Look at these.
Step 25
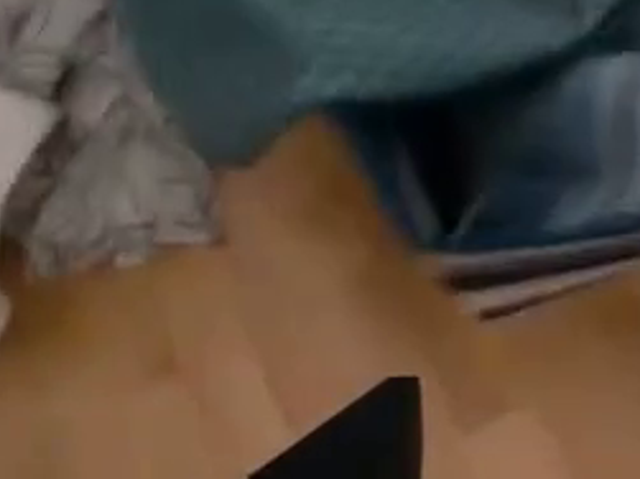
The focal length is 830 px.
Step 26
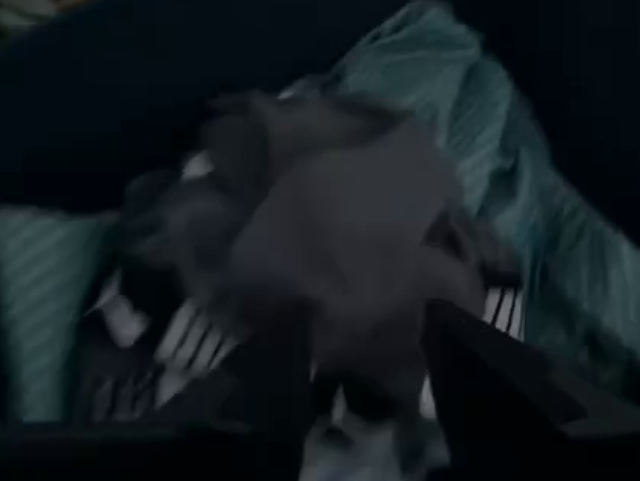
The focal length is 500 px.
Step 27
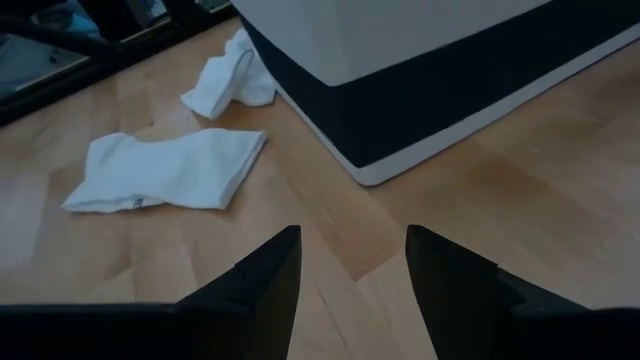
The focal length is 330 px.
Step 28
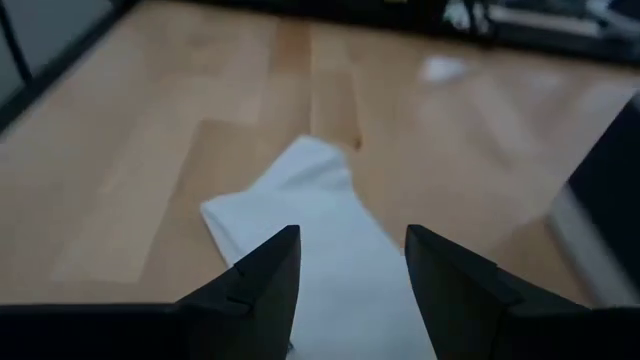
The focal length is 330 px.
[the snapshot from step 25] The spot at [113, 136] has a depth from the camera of 52 centimetres.
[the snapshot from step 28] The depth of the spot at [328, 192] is 24 centimetres.
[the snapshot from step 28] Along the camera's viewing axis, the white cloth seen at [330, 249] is 20 centimetres out.
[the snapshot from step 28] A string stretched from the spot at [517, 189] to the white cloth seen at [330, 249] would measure 18 centimetres.
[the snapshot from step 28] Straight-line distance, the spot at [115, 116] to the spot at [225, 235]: 16 centimetres.
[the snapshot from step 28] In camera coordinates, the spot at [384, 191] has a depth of 25 centimetres.
